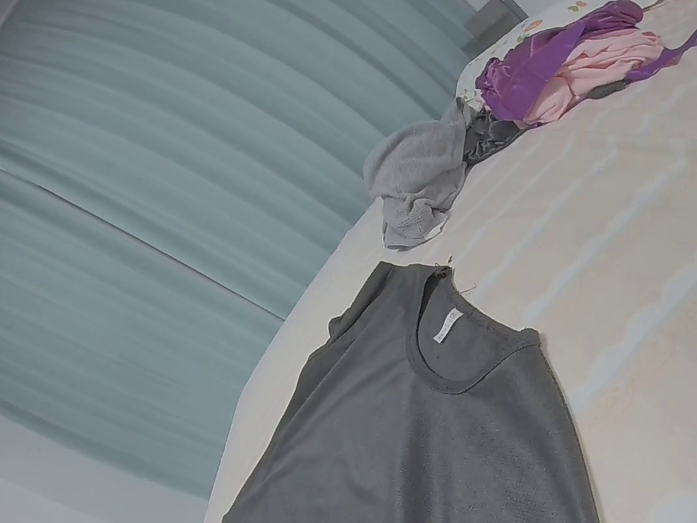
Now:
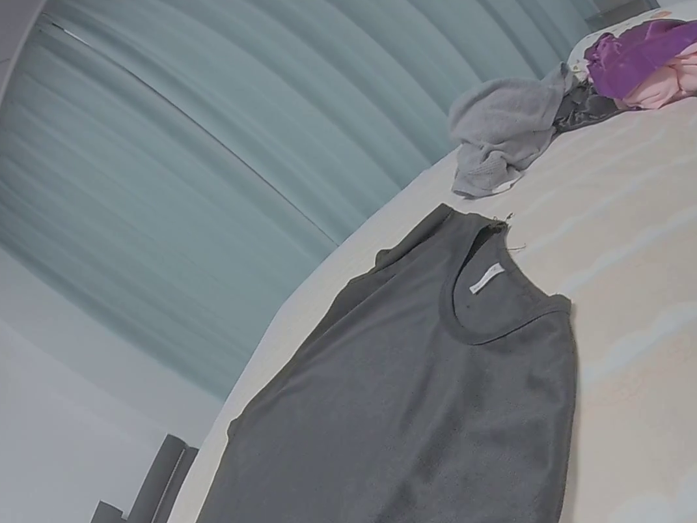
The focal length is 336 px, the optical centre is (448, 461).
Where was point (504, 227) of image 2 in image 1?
[448, 271]
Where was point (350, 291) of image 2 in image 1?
[312, 366]
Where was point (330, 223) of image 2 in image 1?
[271, 300]
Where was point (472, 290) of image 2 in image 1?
[437, 339]
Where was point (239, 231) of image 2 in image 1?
[184, 328]
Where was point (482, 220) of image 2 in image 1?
[425, 269]
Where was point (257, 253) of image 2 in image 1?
[206, 346]
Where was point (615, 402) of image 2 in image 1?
[613, 417]
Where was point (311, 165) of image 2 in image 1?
[239, 249]
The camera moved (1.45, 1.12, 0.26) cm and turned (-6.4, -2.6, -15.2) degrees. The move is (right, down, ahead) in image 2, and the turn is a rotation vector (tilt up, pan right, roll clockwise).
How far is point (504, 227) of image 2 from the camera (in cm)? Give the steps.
Same point in image 1: (448, 271)
Lens distortion: too large to triangulate
Depth by eye ≈ 28.5 cm
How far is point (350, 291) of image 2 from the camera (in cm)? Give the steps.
Same point in image 1: (312, 366)
Lens distortion: too large to triangulate
Depth by eye ≈ 42.3 cm
